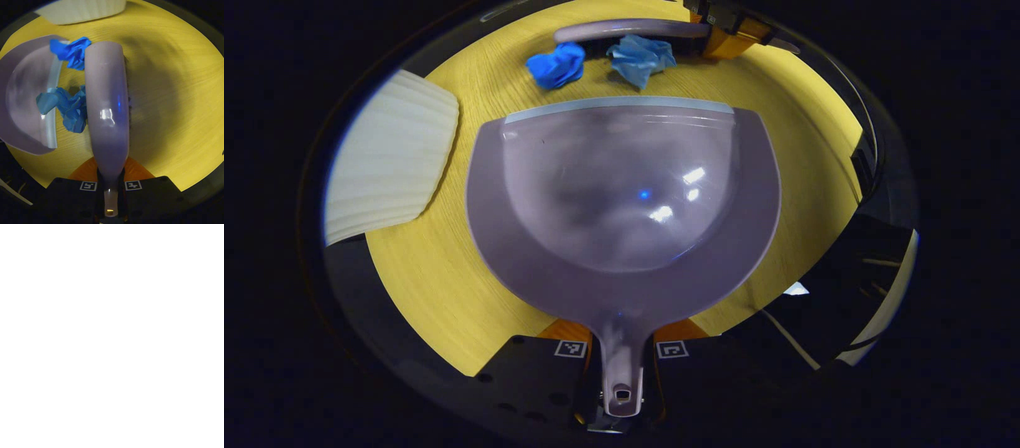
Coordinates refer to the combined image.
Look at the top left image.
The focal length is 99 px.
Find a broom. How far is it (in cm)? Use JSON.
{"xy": [107, 102], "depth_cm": 7.4}
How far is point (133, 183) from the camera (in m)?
0.058
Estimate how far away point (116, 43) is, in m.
0.071
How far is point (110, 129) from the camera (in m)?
0.076
